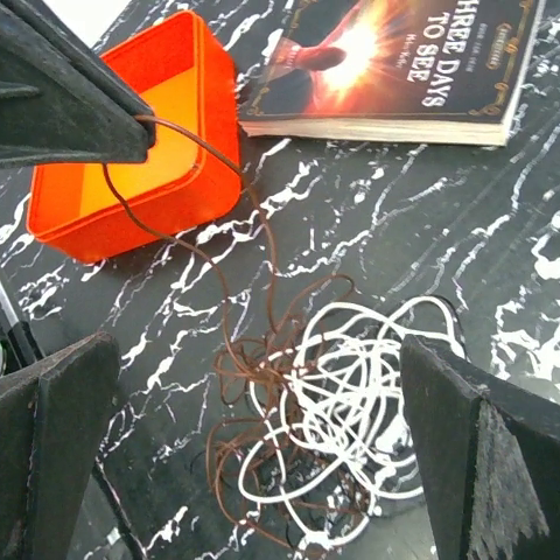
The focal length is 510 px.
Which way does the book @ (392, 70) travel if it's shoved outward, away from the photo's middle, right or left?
right
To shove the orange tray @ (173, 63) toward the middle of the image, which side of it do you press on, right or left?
left
